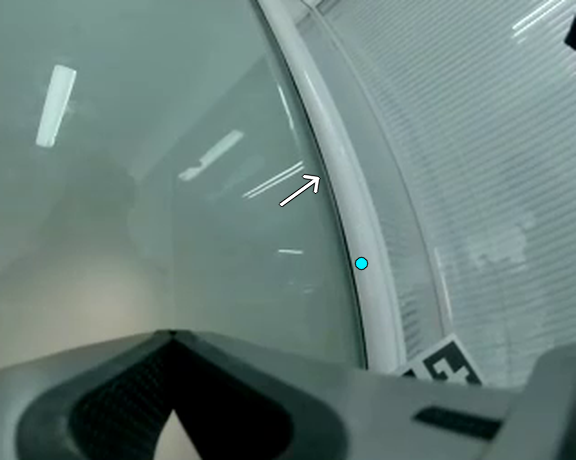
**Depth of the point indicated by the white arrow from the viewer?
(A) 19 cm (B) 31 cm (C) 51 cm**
C

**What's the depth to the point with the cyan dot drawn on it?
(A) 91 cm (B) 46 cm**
B

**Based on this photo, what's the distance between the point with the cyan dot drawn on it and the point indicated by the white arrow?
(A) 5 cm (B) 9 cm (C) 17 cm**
C

